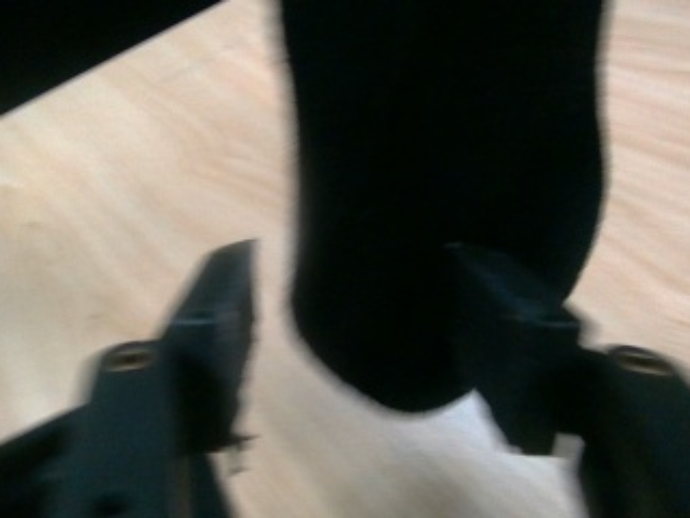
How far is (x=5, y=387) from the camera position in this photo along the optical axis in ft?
0.671

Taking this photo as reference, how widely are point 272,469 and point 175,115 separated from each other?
0.853 ft

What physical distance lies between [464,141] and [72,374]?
20.4cm

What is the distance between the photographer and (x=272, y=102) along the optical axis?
1.068 ft

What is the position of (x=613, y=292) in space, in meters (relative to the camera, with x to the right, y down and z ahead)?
(0.112, 0.014, 0.205)

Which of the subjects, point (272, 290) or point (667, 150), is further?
point (667, 150)

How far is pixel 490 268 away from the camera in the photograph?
8.8cm

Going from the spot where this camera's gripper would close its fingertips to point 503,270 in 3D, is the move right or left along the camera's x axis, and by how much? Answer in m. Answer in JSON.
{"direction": "right", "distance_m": 0.029}

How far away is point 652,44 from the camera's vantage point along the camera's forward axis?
314 mm

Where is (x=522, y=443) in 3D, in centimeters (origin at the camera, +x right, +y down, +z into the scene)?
(2.8, 3.0, 7.7)

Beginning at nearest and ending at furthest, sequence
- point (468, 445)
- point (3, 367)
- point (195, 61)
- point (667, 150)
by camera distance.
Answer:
point (468, 445) → point (3, 367) → point (667, 150) → point (195, 61)

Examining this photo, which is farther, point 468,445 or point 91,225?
point 91,225

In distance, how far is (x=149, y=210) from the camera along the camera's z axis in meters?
0.270

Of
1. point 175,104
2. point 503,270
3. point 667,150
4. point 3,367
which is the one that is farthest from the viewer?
point 175,104

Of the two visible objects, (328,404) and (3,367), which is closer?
(328,404)

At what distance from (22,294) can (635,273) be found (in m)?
0.300

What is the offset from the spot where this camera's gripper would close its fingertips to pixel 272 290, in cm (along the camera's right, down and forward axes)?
(-3.5, 0.9, 11.2)

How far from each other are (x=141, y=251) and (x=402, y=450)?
0.559ft

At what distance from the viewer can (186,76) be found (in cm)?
36.4

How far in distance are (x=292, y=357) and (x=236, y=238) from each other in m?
0.079

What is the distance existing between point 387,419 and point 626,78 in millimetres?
256

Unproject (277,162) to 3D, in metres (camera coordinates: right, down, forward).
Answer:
(-0.042, -0.059, 0.284)

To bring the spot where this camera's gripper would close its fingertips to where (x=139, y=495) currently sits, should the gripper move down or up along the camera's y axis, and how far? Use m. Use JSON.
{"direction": "down", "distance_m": 0.018}

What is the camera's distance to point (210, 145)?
0.303m

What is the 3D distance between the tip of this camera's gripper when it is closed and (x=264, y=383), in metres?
0.100

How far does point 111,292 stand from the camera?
0.234 meters

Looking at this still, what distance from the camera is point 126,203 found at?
0.907 ft
